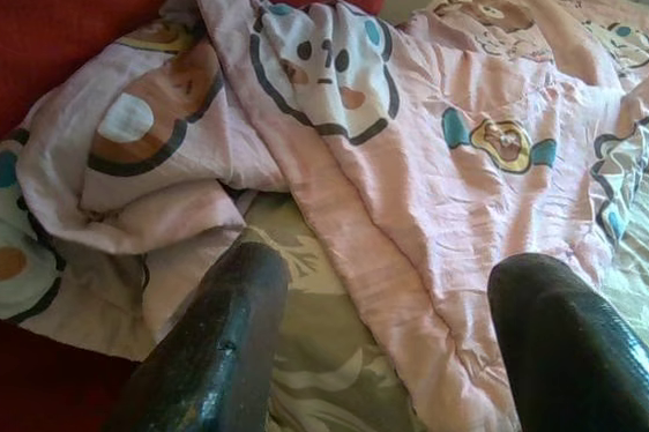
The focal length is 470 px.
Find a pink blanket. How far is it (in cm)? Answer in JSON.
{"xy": [479, 134], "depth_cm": 49.8}
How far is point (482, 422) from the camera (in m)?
0.315
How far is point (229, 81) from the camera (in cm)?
41.5
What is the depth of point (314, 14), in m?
0.482
